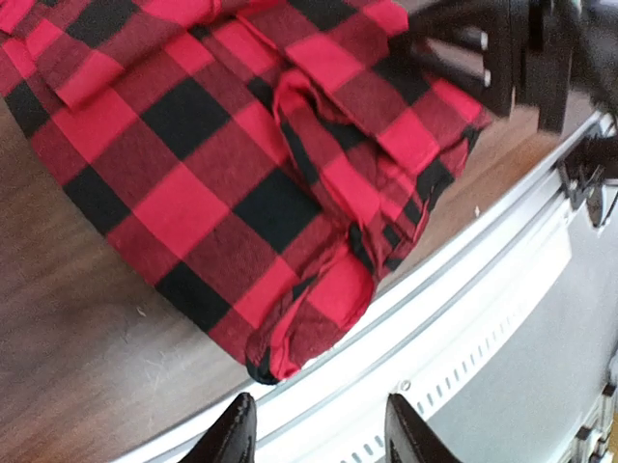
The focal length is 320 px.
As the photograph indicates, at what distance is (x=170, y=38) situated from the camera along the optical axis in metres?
0.153

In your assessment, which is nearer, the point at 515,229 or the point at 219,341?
the point at 219,341

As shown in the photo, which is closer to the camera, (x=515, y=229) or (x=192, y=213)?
(x=192, y=213)

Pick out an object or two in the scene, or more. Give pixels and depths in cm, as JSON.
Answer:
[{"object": "metal rail", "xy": [454, 290], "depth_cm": 24.5}, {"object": "shirt", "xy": [309, 319], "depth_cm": 18.9}]

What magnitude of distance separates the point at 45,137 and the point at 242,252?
0.454ft

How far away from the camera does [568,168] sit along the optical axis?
0.302 metres

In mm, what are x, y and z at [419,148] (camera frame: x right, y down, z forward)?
(66, -60, 196)

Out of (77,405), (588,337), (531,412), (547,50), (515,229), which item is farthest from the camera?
(588,337)

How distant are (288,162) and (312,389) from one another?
5.82 inches

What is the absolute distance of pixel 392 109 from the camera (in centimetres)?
19.3

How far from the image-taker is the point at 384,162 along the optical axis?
0.667 feet

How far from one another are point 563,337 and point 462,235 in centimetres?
24.7

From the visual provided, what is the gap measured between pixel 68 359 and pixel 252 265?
13.2cm

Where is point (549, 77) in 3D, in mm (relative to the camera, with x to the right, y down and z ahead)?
(103, -72, 105)

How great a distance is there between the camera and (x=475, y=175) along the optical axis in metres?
0.252

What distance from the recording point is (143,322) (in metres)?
0.166

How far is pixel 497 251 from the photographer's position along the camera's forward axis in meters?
0.264

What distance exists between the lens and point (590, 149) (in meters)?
0.314
